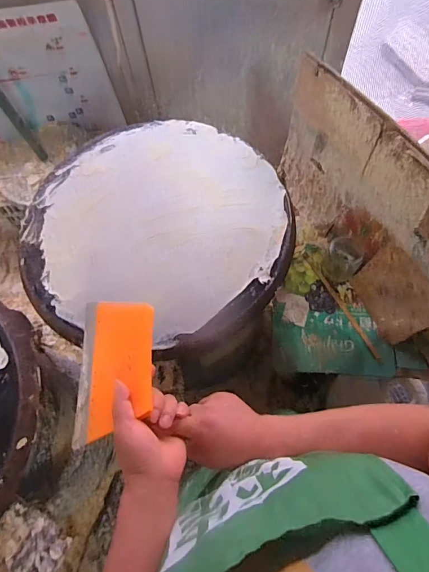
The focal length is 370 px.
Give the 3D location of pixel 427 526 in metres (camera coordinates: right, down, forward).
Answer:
(0.127, 0.143, 0.222)

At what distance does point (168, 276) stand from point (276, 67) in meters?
0.975

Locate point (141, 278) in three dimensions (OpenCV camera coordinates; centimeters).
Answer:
(-15.8, -1.8, 80.8)

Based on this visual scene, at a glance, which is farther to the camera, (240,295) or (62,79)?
(62,79)

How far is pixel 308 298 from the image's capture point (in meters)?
1.018

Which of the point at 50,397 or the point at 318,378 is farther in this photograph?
the point at 318,378

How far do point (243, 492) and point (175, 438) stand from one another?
0.386 ft

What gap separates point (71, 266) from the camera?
2.762 ft

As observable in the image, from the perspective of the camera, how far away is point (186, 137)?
0.982 meters

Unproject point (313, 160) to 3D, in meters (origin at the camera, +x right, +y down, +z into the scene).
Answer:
(0.276, -0.352, 1.020)

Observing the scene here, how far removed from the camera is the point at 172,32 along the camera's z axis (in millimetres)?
1291

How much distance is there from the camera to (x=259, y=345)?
1.435 meters

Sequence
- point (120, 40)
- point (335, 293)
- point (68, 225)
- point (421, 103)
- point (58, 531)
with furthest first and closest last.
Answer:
point (421, 103)
point (120, 40)
point (335, 293)
point (68, 225)
point (58, 531)

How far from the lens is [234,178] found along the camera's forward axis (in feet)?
3.006

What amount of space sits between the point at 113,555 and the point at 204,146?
86.3cm

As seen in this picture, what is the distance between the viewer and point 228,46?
129.1cm

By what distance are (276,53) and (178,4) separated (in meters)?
0.360

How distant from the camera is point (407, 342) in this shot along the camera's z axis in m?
0.953

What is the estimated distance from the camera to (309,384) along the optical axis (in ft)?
4.636

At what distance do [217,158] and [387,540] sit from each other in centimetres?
86.8

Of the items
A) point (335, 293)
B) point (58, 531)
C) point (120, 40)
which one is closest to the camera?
point (58, 531)

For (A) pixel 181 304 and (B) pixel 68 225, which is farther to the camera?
(B) pixel 68 225

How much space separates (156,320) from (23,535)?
1.516 feet
